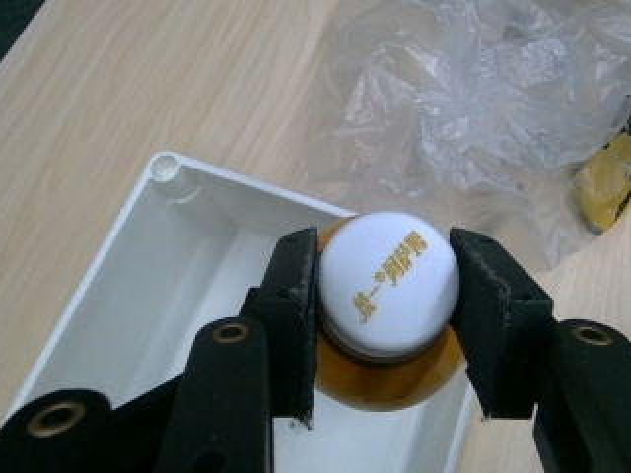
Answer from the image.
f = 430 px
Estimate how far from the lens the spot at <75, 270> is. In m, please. I'd say 0.321 metres.
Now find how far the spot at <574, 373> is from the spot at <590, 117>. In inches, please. ~9.3 inches
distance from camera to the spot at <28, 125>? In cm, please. Somewhere near 36.8 centimetres.
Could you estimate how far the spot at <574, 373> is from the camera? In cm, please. I'd estimate 5.9 centimetres.
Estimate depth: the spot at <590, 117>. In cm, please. Approximately 23.8 centimetres.
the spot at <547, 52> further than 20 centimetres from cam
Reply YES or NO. YES
